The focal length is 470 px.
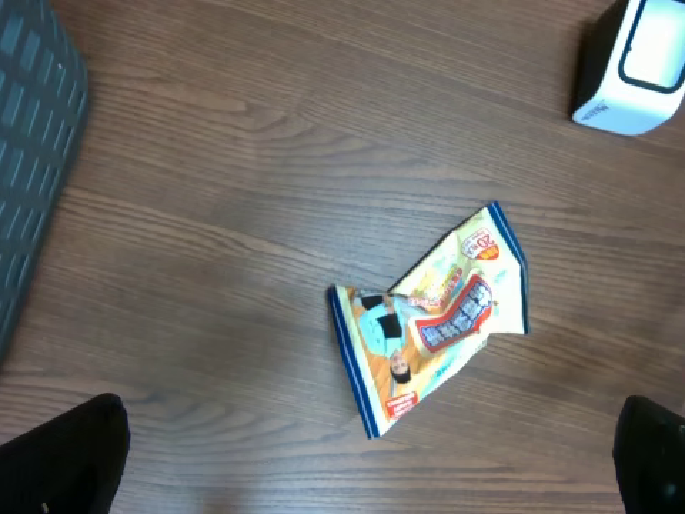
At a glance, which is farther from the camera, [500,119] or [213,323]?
[500,119]

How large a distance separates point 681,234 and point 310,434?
0.463 m

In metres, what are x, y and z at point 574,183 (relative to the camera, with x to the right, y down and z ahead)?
(0.252, -0.080, 0.490)

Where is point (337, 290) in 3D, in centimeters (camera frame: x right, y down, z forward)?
(-0.4, 3.1, 43.4)

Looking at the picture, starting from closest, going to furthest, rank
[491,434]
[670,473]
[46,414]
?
[670,473]
[46,414]
[491,434]

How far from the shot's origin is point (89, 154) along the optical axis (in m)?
0.431

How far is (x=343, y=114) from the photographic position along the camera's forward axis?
0.461 meters

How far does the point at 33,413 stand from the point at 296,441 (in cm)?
23.3

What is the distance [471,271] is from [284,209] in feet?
0.618

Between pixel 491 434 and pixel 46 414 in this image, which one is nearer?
pixel 46 414

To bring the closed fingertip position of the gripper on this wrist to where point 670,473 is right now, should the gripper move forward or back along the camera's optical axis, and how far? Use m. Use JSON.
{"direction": "back", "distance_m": 0.025}

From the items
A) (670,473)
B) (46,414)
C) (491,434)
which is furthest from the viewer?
(491,434)

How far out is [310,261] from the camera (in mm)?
452

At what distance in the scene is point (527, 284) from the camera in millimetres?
479

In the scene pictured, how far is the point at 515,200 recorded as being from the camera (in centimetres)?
48.0

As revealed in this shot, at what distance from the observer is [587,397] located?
1.584 ft

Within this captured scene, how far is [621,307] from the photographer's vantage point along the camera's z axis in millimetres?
491

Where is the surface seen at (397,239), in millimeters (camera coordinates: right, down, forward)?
(56, -18, 463)

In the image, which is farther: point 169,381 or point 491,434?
point 491,434

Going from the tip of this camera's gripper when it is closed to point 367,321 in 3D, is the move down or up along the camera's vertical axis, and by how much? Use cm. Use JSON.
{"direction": "down", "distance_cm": 2.3}

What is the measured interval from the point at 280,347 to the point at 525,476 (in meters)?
0.289

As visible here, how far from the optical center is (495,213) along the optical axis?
46.2 cm

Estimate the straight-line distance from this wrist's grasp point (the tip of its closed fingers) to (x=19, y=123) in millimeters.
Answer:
336

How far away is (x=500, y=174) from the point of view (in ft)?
1.572

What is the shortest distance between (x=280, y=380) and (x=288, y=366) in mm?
16

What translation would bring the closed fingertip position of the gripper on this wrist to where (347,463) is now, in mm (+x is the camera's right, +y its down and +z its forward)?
(2, 167, 355)

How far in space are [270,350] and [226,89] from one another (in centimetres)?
25.3
